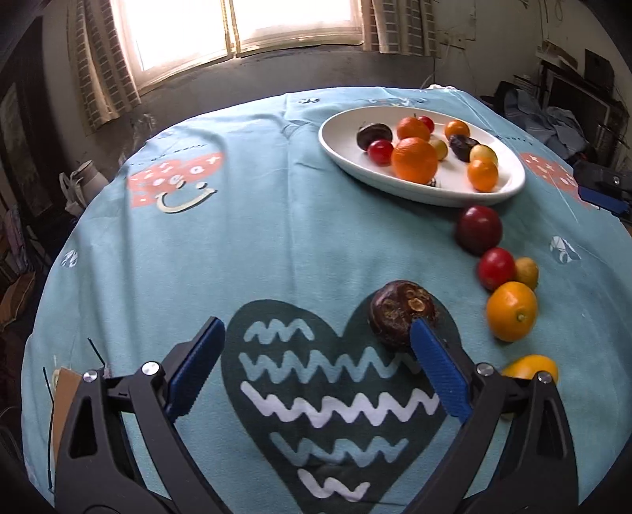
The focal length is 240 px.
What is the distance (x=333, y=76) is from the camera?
87.4 centimetres

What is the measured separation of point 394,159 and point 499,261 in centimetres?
12.9

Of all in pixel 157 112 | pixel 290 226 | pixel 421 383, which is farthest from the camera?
pixel 157 112

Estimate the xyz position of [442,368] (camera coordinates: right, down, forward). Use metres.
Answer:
(0.048, 0.044, 0.074)

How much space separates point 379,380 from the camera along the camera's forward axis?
11.8cm

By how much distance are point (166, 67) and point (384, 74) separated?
3.345 ft

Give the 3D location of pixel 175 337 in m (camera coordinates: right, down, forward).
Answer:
(-0.094, 0.058, 0.136)

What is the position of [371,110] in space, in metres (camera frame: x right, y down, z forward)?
(0.085, -0.215, 0.322)

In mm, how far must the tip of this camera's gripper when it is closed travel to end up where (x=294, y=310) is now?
24

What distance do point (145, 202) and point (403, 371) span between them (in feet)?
1.00

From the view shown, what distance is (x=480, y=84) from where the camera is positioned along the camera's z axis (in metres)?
0.86

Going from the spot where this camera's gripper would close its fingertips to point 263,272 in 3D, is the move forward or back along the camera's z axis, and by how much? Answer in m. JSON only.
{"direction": "forward", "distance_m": 0.041}

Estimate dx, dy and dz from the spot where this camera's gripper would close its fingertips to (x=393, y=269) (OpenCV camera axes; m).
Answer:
(0.055, -0.022, 0.035)

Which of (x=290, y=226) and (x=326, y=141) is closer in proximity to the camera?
(x=290, y=226)

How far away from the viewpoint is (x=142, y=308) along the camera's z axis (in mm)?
149

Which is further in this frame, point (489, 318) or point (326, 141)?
point (326, 141)

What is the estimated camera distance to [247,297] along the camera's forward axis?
0.518ft

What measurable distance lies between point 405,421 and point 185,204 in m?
0.27

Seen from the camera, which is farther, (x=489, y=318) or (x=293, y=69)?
(x=293, y=69)

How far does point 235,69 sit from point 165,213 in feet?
3.08

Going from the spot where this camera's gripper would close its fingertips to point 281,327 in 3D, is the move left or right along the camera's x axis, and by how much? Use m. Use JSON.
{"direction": "left", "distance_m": 0.021}

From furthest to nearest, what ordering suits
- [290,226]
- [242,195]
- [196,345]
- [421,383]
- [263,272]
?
1. [242,195]
2. [290,226]
3. [263,272]
4. [421,383]
5. [196,345]

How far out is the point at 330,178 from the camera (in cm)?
24.1

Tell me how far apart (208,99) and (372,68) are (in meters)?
0.75

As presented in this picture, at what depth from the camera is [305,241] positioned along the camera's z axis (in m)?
0.19

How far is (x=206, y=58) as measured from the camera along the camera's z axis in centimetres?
70.7

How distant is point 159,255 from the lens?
7.21 inches
